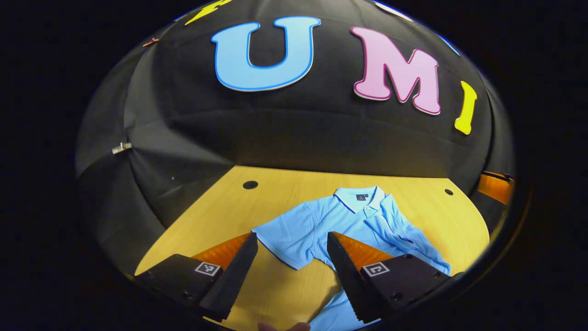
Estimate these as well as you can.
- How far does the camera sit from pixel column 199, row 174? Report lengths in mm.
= 552
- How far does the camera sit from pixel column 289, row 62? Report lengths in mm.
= 292
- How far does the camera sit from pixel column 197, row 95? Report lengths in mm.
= 361
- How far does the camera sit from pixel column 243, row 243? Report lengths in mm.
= 119
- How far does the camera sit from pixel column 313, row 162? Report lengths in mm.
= 527
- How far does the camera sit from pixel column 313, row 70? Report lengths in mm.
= 305
